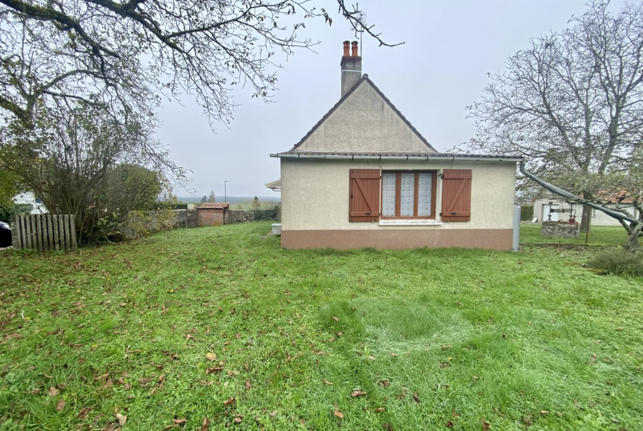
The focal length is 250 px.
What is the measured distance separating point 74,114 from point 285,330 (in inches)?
255

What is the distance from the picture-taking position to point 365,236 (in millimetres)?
7855

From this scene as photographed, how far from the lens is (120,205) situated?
353 inches

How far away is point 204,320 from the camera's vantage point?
11.2 feet

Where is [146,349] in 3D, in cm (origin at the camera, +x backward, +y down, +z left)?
(-270, 146, 191)

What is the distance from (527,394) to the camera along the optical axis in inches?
82.7

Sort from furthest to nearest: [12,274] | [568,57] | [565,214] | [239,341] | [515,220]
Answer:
[565,214]
[568,57]
[515,220]
[12,274]
[239,341]

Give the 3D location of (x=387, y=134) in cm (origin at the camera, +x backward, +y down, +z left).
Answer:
(-1009, -330, -268)

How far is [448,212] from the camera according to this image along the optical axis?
25.8 feet

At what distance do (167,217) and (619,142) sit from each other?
17.8 metres

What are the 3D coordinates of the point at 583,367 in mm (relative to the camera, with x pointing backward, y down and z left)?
(-2412, 1486, -2556)

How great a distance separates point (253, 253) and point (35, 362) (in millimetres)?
5183

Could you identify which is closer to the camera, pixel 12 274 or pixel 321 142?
pixel 12 274

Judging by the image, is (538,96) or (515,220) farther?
(538,96)

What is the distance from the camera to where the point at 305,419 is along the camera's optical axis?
6.28 ft

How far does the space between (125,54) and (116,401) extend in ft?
21.9

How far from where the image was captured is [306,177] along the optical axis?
7.68 meters

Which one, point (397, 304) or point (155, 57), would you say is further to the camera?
point (155, 57)

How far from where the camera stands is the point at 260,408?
2.01 meters

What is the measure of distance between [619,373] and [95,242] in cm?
1262

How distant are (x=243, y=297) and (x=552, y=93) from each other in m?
13.9

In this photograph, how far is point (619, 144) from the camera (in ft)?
26.9

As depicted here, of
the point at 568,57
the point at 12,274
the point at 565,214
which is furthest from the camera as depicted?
the point at 565,214
